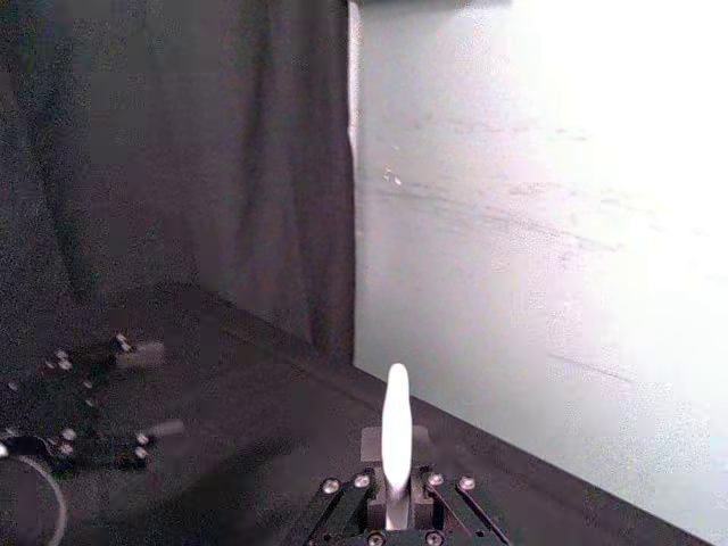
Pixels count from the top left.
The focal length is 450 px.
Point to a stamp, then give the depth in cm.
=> no stamp in view
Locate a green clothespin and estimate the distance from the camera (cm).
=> no green clothespin visible
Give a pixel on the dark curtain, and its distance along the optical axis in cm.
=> (172, 172), 74.3 cm
